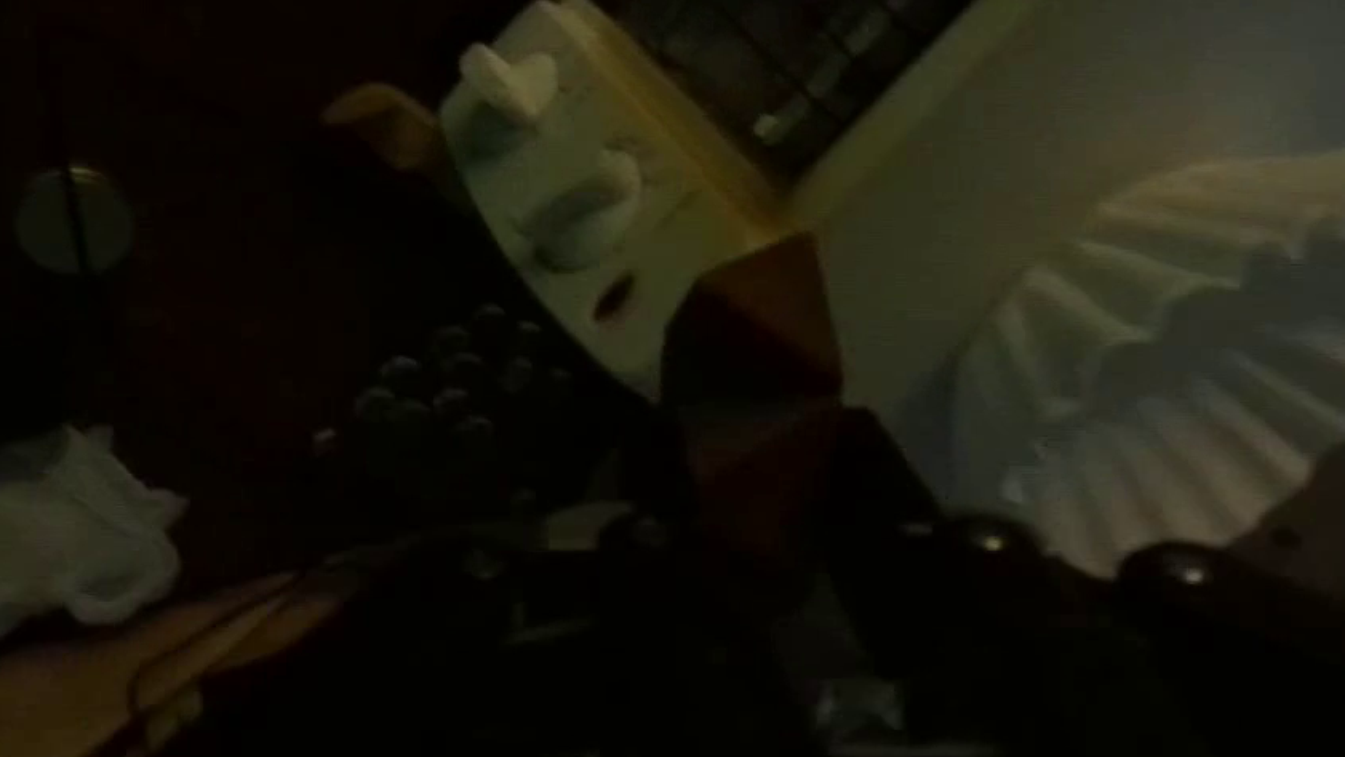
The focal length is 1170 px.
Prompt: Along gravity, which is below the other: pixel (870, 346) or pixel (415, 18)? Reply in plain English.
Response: Of pixel (870, 346) and pixel (415, 18), pixel (415, 18) is lower.

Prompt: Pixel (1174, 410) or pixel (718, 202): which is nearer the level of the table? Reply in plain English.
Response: The one that's lower is pixel (718, 202).

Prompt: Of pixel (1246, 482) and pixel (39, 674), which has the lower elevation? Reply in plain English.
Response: The one that's lower is pixel (39, 674).

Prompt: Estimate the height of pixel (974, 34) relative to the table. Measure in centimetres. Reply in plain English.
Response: Pixel (974, 34) is 19 cm above the table.

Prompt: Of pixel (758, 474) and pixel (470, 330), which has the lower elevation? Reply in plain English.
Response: The one that's lower is pixel (470, 330).

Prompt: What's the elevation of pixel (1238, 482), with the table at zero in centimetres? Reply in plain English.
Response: Relative to the table, the height of pixel (1238, 482) is 23 cm.

